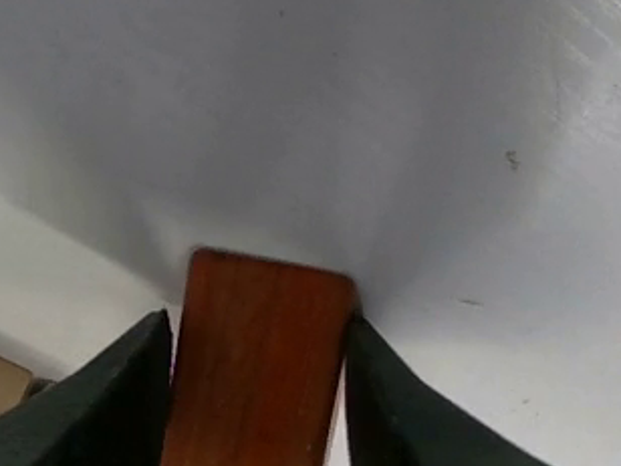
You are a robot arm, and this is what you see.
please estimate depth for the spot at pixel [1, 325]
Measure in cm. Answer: 18.0 centimetres
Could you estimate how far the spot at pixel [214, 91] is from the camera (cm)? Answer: 11.5 centimetres
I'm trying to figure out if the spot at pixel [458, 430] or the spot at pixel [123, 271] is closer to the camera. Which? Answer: the spot at pixel [458, 430]
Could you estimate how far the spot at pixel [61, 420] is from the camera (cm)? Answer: 9.1 centimetres
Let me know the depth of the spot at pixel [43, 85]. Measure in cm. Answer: 12.2 centimetres
